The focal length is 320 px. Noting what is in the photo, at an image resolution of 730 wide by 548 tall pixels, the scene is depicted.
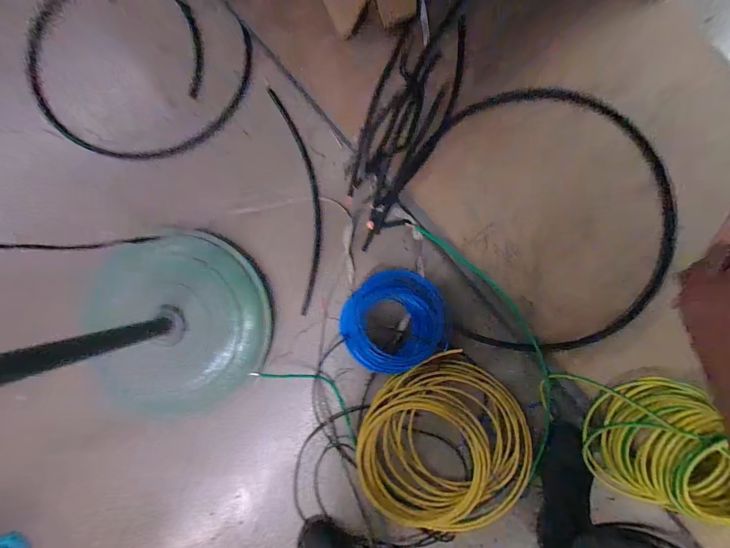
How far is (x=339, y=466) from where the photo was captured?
2.289ft

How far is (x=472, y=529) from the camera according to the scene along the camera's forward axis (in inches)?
26.75

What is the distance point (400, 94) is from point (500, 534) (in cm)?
92.9

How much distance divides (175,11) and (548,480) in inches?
54.99

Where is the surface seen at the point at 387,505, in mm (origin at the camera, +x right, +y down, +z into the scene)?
(49, 494, 685)

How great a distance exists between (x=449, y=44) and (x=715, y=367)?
0.629m

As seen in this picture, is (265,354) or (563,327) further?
(265,354)

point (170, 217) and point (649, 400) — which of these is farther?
point (170, 217)

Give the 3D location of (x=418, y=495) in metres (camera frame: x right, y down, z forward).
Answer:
(0.113, 0.466, 0.675)

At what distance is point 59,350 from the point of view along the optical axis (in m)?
0.460

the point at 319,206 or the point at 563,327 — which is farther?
the point at 319,206

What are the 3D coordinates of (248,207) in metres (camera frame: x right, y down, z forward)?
(-0.250, -0.142, 0.685)

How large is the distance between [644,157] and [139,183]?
959 millimetres

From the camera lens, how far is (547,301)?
1.941 ft

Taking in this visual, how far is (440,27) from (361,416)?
30.69 inches

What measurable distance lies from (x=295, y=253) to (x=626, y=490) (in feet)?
2.455

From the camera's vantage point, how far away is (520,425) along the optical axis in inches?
26.20

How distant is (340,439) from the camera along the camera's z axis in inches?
27.43

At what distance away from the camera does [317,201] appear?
2.295ft

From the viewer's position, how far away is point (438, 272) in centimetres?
68.2

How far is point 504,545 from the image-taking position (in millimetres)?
693
